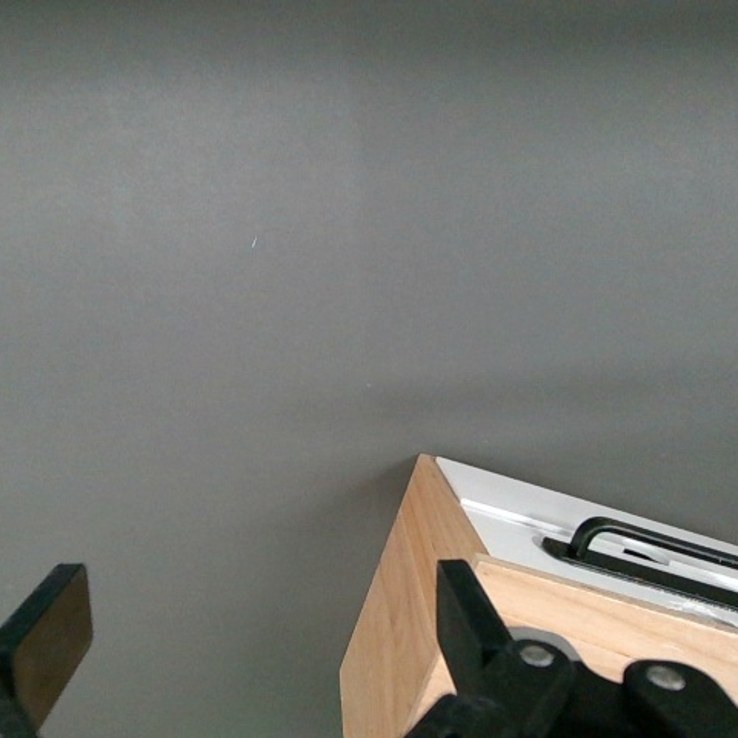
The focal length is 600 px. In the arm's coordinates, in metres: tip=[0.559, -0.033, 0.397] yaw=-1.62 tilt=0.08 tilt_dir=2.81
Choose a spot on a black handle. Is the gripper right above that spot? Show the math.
Black handle: at (731, 560)
Spot straight below the gripper: (302, 369)
Gap right in the picture ≈ 0.311 m
Gap up in the picture ≈ -0.122 m
Picture right, in the arm's axes = (cos(yaw), sin(yaw)) = (cos(-1.62), sin(-1.62)) = (-0.049, -0.999)
Picture up, in the arm's axes = (-sin(yaw), cos(yaw)) = (0.999, -0.049)
Move = gap right * picture right + gap up * picture up = 0.311 * (-0.049, -0.999) + (-0.122) * (0.999, -0.049) = (-0.137, -0.305) m
Goal = tip + move = (0.559, -0.033) + (-0.137, -0.305) = (0.422, -0.338) m
Length of the move = sqrt((-0.137)^2 + (-0.305)^2) = 0.334 m
Lined up (within 0.02 m)? 0.334 >= 0.02, so no
